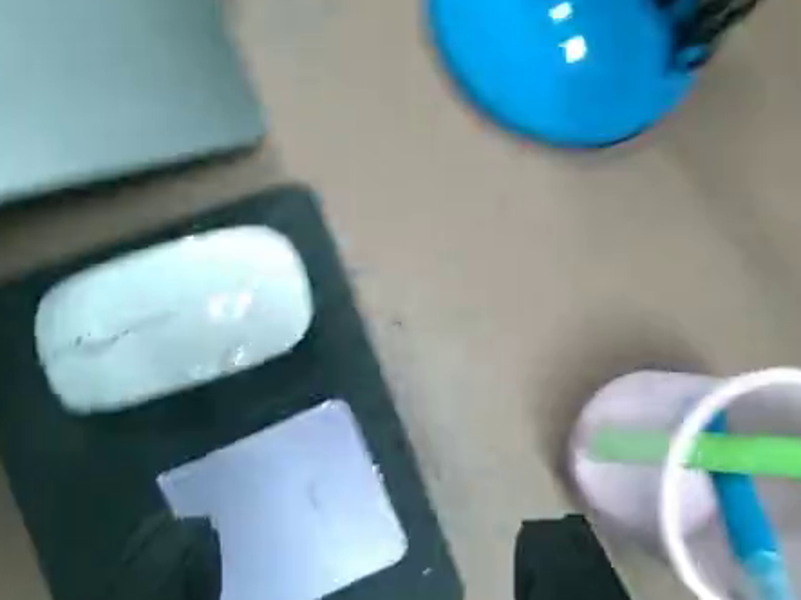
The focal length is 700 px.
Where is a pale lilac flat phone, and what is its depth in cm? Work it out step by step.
Pixel: (293, 515)
Edges: (249, 436), (321, 598)
Size in the image = √((321 − 249)² + (598 − 436)²) = 177 px
Real size ≈ 7.4 cm
Distance = focal length × real size / size in the image = 700 × 7.4 / 177 = 29.3 cm
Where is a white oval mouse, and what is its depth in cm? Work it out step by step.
Pixel: (176, 318)
Edges: (39, 359), (306, 274)
Size in the image = √((306 − 39)² + (359 − 274)²) = 280 px
Real size ≈ 10.7 cm
Distance = focal length × real size / size in the image = 700 × 10.7 / 280 = 26.7 cm
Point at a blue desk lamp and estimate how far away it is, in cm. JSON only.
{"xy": [565, 9], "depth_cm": 30.5}
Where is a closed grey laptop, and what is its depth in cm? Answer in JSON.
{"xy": [11, 37], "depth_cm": 23.3}
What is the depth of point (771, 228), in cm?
32.7
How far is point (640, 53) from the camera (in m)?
0.309
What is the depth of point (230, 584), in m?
0.286
